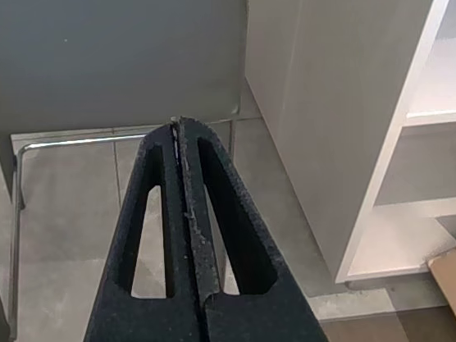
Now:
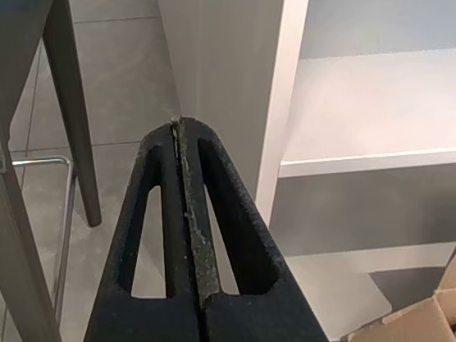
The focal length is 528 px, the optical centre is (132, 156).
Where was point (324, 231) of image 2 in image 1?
[394, 187]
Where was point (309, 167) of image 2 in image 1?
[426, 118]
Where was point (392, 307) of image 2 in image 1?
out of view
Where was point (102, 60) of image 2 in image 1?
hidden
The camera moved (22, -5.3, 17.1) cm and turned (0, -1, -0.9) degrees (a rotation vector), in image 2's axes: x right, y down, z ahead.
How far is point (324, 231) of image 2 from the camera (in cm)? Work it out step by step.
Same point in image 1: (394, 187)
Lens distortion: small
With the camera's turn undone = (394, 187) rotated by (0, 1, 0.9) degrees = (405, 191)
Disparity in x = 405 - 324 = 81 px
Pixels from centre = 405 - 132 = 273 px
Depth = (focal length × move right - pixels from centre × move ahead) / disparity = (528 × 22 - 273 × 17.1) / 81 = (11616 - 4668.3) / 81 = 6947.7 / 81 = 85.8 cm
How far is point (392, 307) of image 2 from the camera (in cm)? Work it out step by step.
Same point in image 1: out of view, so can't triangulate
Estimated depth ≈ 72.9 cm
